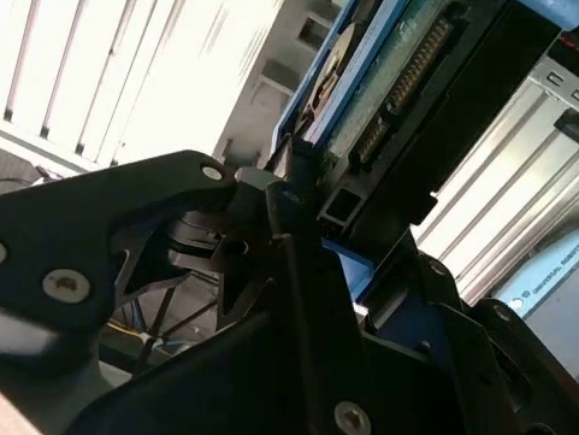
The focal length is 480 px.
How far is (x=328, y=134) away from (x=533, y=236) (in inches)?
20.19

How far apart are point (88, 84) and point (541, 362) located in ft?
1.67

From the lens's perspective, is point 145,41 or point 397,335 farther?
point 145,41

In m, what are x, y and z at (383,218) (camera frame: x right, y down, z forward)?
(0.024, 0.000, 0.122)

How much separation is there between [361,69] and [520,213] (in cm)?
48.8

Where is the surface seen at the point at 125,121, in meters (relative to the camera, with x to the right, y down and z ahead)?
(-0.177, -0.104, 0.524)

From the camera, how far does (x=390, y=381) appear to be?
0.08m

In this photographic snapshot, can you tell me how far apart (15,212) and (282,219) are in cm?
5.1

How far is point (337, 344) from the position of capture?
0.08 metres

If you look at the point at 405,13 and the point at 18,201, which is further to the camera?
the point at 405,13

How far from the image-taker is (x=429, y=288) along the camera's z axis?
0.365ft

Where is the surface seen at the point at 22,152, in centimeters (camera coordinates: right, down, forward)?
(-30.0, -7.3, 54.5)

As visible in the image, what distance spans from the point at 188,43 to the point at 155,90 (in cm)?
6.2

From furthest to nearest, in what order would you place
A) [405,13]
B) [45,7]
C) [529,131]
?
[529,131], [45,7], [405,13]

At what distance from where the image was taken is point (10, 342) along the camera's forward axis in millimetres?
64

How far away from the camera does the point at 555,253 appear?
0.54 metres

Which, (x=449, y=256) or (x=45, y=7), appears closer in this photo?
(x=45, y=7)

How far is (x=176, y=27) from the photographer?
468mm

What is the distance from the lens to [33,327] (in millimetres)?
62

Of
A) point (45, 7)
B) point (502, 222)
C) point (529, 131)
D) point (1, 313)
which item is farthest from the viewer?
point (502, 222)

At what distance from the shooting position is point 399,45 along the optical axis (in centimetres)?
11.9

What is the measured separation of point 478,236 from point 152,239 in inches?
21.13

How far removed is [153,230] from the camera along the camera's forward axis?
0.10m
